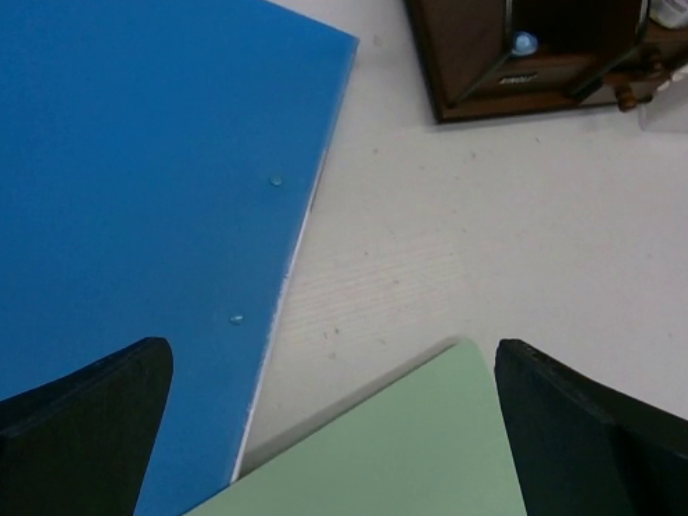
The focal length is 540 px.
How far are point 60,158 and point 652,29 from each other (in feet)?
1.213

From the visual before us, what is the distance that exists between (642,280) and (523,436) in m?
0.348

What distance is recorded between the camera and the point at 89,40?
32.5 centimetres

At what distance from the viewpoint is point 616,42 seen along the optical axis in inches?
13.91

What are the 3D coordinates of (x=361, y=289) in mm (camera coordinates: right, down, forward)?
(11, 20, 348)

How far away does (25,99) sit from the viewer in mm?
309

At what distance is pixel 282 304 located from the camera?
33.1 cm

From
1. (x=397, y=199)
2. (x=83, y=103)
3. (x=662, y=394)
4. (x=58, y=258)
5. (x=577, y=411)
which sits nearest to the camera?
(x=577, y=411)

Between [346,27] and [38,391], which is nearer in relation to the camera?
[38,391]

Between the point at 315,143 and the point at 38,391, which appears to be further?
the point at 315,143

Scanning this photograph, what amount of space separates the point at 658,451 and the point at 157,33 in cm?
34.8

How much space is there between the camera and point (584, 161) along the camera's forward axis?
42.1cm

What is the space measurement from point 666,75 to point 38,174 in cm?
42.9

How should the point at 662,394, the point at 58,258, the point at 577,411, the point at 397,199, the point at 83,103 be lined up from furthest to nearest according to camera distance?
1. the point at 662,394
2. the point at 397,199
3. the point at 83,103
4. the point at 58,258
5. the point at 577,411

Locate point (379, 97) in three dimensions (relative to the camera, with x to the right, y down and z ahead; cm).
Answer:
(2.5, -11.0, 38.1)

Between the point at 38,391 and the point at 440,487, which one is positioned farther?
the point at 440,487

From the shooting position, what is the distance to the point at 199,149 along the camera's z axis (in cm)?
32.8

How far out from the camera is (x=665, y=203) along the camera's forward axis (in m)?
0.437

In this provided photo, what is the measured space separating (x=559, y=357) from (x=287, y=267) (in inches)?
8.08

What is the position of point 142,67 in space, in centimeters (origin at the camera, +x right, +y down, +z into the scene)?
(-12.0, -11.3, 33.0)

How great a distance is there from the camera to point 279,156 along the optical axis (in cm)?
33.8

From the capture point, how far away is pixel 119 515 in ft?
0.381

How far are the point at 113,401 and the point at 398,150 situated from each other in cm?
29.6
